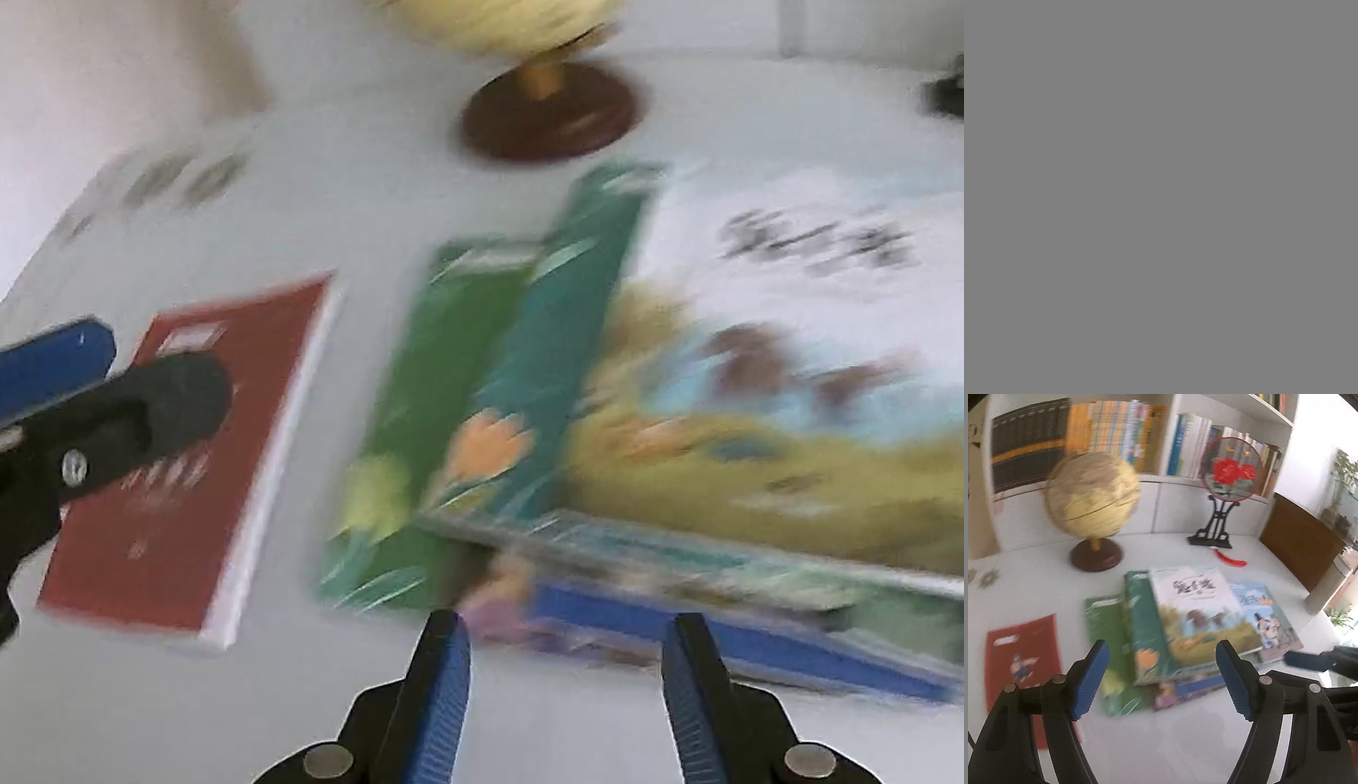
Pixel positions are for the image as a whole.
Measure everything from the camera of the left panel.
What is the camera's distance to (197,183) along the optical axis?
593 mm

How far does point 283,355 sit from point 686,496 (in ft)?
0.820

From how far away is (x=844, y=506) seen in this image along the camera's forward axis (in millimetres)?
207

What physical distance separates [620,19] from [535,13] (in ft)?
0.653

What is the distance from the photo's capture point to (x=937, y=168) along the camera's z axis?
0.348 meters

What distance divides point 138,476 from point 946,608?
1.345ft

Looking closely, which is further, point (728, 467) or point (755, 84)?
point (755, 84)

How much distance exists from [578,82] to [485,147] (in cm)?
8.8

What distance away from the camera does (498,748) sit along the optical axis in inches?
8.94

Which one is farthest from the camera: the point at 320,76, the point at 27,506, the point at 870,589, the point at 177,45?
the point at 177,45

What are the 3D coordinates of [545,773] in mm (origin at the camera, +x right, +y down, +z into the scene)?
(21, 138, 217)

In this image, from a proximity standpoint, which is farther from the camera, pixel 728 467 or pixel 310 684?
pixel 310 684

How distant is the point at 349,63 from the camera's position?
1.912 feet

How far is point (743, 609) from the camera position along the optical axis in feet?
0.700

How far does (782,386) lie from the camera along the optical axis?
24.3 cm

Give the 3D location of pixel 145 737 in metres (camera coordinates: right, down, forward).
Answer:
(-0.169, 0.160, 0.269)

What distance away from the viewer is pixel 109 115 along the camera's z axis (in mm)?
1545

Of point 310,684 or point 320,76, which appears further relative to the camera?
point 320,76

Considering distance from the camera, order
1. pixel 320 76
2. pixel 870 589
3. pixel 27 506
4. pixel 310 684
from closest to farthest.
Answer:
pixel 27 506 < pixel 870 589 < pixel 310 684 < pixel 320 76

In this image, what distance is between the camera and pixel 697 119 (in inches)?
17.00

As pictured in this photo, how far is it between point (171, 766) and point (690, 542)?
0.254 meters

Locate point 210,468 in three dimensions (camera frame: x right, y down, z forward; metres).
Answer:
(-0.149, 0.039, 0.347)

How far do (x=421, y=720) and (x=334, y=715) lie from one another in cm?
19.6
